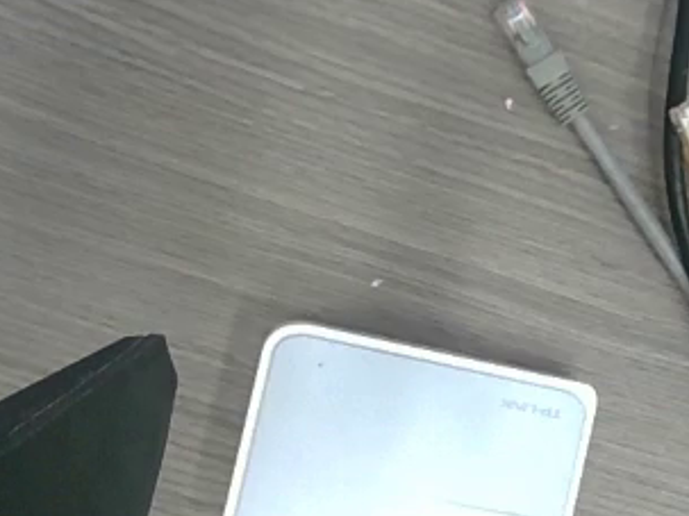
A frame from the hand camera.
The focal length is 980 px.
[request] From this vantage point, how far off is the surface at [126, 98]? Round it. Say it as you would aloud.
[reply] twelve inches
[request] Find the depth of the surface at [205, 78]. Round it. Say it as you would aloud.
[reply] twelve inches
[request] Find the depth of the surface at [667, 337]. Round it. Say it as you would aloud.
[reply] thirteen inches
[request] Estimate the distance that separates the surface at [126, 98] and the surface at [167, 26]. Round it. Say it as you would aloud.
[reply] one inch
[request] Depth difference? the surface at [167, 26] vs. the surface at [121, 371]. Round it. Say it as you would aloud.
[reply] seven inches
[request] Less than 16 inches between the lens and the surface at [414, 394]? Answer yes or no.
[reply] yes
[request] what is distance between the surface at [624, 428] and the surface at [205, 78]
Round it. Say it as you would aloud.
[reply] seven inches
[request] I'd like the distance from the camera to the surface at [624, 428]. Round it. Say it as you would aloud.
[reply] thirteen inches
